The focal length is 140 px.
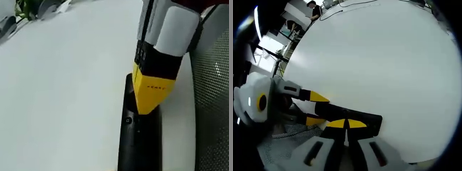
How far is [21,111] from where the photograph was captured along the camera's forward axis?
0.185m

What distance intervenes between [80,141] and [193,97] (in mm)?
145

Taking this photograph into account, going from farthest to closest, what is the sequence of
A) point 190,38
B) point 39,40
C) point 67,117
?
point 39,40 > point 67,117 > point 190,38

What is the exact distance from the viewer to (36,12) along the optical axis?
431mm

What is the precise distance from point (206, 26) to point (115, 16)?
226 millimetres

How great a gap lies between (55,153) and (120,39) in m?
0.213

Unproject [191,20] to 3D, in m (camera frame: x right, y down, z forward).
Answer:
(0.040, -0.038, 0.062)

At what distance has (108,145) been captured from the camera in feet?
0.438

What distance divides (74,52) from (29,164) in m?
0.201

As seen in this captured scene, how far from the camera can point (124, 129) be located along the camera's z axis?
5.25 inches

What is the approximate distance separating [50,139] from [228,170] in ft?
0.655

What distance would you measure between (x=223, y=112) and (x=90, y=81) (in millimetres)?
173

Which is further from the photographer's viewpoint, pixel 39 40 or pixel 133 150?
pixel 39 40

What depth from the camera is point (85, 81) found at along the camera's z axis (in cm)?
19.6

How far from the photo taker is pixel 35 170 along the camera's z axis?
0.409 feet

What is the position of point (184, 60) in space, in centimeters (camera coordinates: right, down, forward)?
(10.7, -4.3, 19.5)

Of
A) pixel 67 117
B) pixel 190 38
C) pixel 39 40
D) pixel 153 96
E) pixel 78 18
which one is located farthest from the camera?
pixel 78 18

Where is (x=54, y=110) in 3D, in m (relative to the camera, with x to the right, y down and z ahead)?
(-0.083, 0.031, 0.174)

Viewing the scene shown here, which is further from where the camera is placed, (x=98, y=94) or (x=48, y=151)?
(x=98, y=94)

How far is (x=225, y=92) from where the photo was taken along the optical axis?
0.395 feet

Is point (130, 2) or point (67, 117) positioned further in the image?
point (130, 2)

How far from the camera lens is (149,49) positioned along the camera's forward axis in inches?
3.40

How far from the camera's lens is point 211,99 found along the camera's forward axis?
5.44 inches
